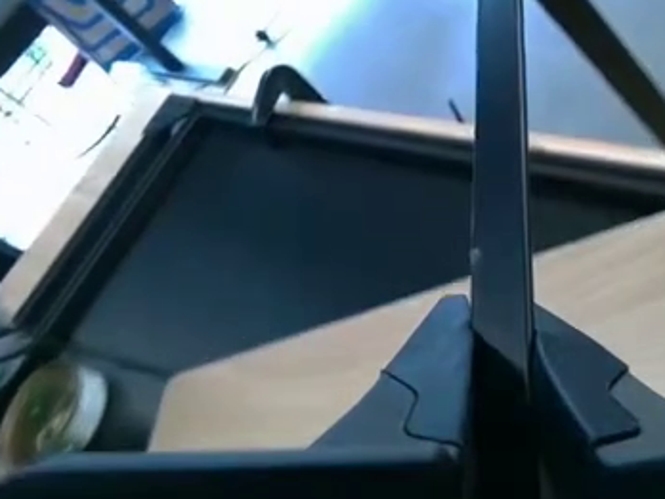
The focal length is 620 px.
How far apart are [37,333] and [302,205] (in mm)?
302

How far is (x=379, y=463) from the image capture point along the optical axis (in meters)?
0.035

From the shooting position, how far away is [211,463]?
3.7 centimetres

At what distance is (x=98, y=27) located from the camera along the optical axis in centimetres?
298.0

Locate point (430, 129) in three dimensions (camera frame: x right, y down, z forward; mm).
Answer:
(83, -101, 510)

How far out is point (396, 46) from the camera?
2175 mm

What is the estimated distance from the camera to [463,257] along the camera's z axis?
44.9cm

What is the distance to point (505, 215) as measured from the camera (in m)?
0.097

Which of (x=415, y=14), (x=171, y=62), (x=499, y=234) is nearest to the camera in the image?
(x=499, y=234)

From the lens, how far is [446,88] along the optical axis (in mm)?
1922

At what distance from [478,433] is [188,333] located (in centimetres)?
51.4

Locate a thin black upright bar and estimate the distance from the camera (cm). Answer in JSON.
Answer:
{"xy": [501, 301], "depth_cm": 8.9}

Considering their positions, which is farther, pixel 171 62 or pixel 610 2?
pixel 171 62

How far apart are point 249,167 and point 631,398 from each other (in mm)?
608

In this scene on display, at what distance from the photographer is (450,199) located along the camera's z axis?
1.586 ft

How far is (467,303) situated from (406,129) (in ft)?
1.454

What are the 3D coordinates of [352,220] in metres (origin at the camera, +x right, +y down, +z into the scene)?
(0.019, -0.025, 0.532)

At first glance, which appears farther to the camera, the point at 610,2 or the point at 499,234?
the point at 610,2
